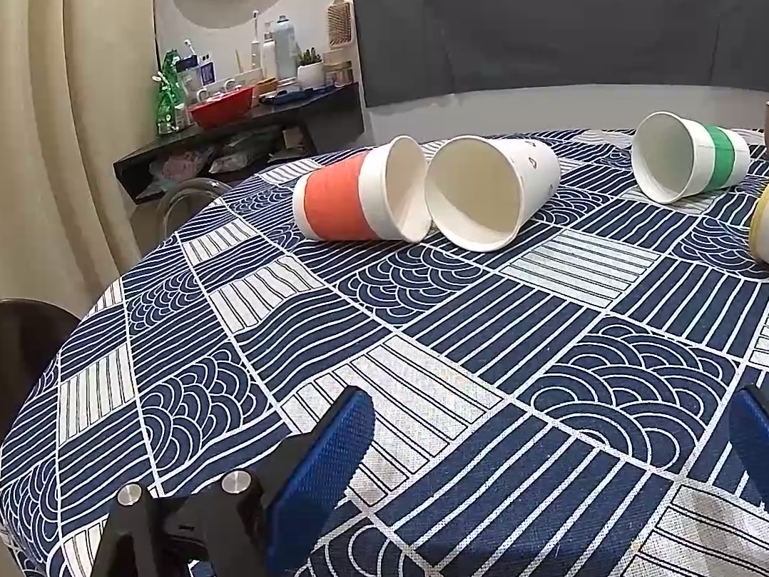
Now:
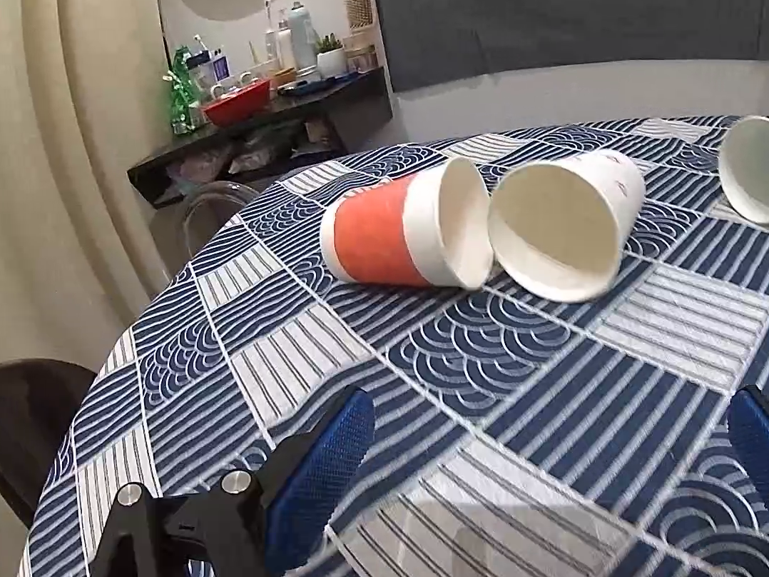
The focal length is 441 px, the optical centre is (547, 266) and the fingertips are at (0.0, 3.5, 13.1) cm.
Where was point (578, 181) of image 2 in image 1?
[493, 152]
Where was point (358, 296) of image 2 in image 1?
[320, 250]
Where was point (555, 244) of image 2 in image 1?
[475, 206]
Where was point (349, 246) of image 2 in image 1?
[314, 207]
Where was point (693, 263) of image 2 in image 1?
[596, 229]
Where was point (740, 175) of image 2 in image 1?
[647, 163]
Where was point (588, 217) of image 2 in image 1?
[500, 182]
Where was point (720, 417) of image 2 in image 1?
[593, 327]
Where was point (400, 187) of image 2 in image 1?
[357, 159]
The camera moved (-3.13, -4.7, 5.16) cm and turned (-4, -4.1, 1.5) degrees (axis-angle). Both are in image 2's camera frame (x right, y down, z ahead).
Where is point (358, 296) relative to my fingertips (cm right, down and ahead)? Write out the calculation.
Same point in image 1: (320, 250)
Lens distortion: noticeable, but triangulation still works here
Corrected for the turn = (320, 250) rotated by (4, 4.1, -1.5) degrees = (357, 225)
Shift in y = 225 - 296 = -71 px
Pixels from centre = 225 - 266 = -41 px
Depth = (focal length · move down - pixels from centre · move ahead) / shift = (441 · (-4.7) - (-41) · 5.16) / (-71) = (-2072.7 - (-211.56)) / (-71) = -1861.14 / (-71) = 26.2 cm
Right of the camera ≈ -12.1 cm
Down from the camera ≈ 1.9 cm
From the fingertips = (right, down, depth) - fingertips = (-12.1, 1.9, 26.2) - (0.0, 3.5, 13.1) = (-12.1, -1.6, 13.1) cm
Would the fingertips close on that exact spot? no
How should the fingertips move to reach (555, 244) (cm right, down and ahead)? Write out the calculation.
Same point in image 1: (475, 206)
Lens distortion: small
Corrected for the turn = (475, 206) rotated by (4, 4.1, -1.5) degrees = (504, 176)
Shift in y = 176 - 244 = -68 px
Pixels from centre = 176 - 266 = -90 px
Depth = (focal length · move down - pixels from centre · move ahead) / shift = (441 · (-4.7) - (-90) · 5.16) / (-68) = (-2072.7 - (-464.4)) / (-68) = -1608.3 / (-68) = 23.7 cm
Right of the camera = (x - centre x) · depth / focal length = (555 - 547) · 23.7 / 441 = 0.4 cm
Down from the camera = (y - centre y) · depth / focal length = (244 - 266) · 23.7 / 441 = -1.2 cm
From the fingertips = (right, down, depth) - fingertips = (0.4, -1.2, 23.7) - (0.0, 3.5, 13.1) = (0.4, -4.7, 10.6) cm
Would the fingertips close on that exact spot? no
